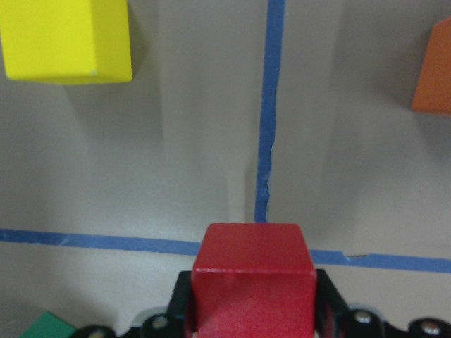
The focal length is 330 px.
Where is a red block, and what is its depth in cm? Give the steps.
Pixel: (254, 274)
Endpoints: (192, 280), (316, 280)
Apparent size = 316 − 192 = 124 px
Physical size ≈ 4.9 cm
Distance from the camera = focal length × physical size / apparent size = 330 × 4.9 / 124 = 13.0 cm
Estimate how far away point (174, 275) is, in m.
0.231
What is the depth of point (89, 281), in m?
0.239
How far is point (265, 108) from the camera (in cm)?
20.2
